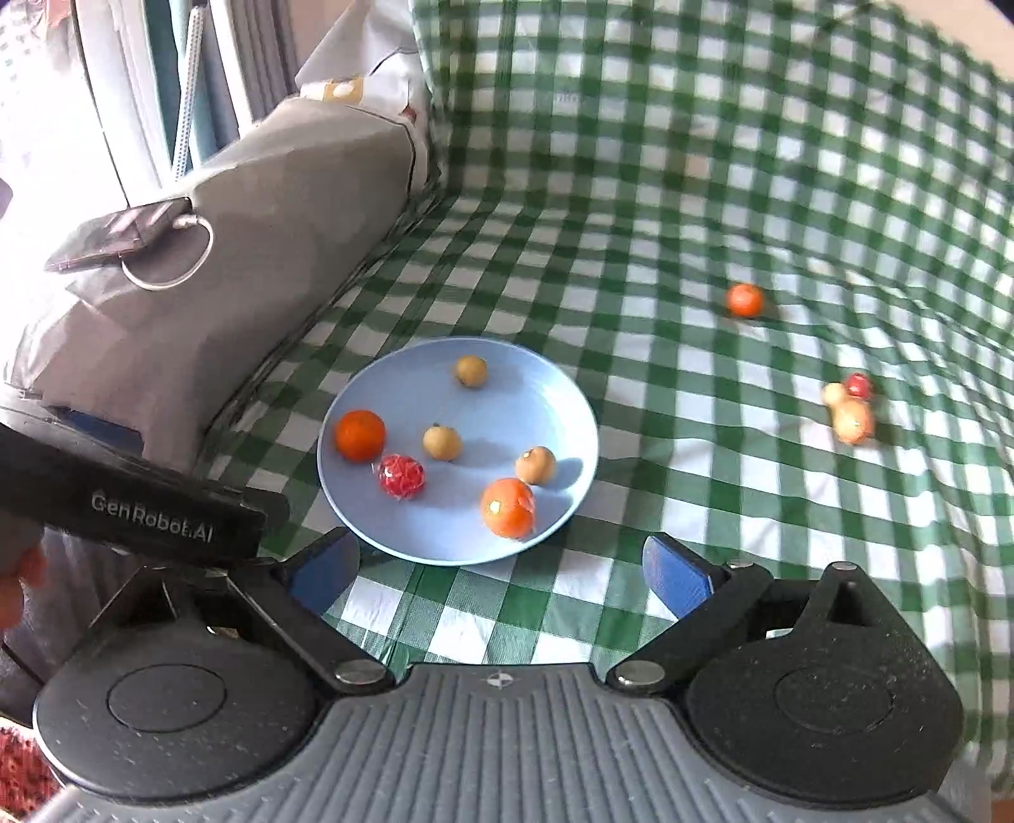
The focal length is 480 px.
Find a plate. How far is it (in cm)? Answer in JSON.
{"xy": [393, 532], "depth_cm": 28.8}
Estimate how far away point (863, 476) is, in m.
0.316
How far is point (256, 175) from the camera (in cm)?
33.8
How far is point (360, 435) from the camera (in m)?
0.315
